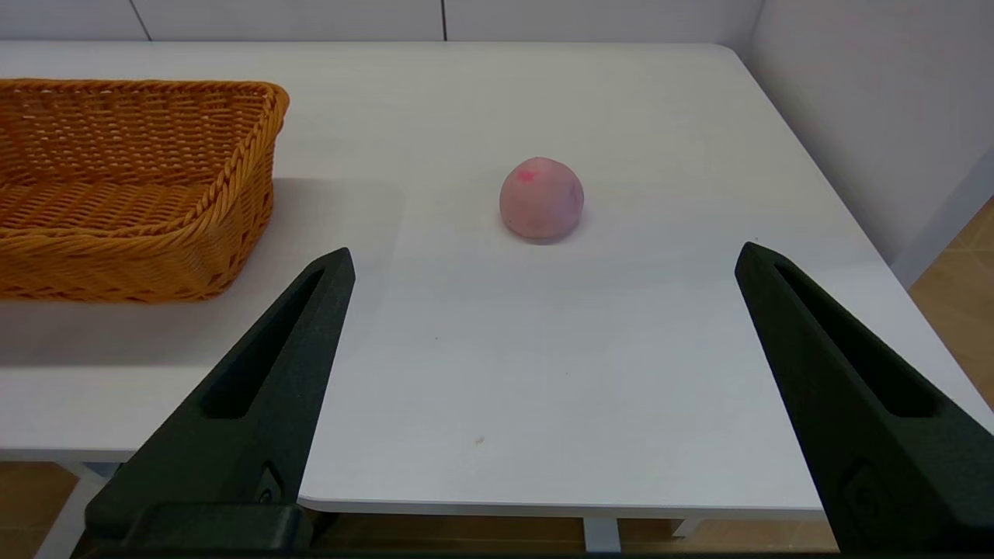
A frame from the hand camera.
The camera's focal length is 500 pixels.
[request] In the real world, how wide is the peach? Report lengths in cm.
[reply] It's about 6.1cm across.
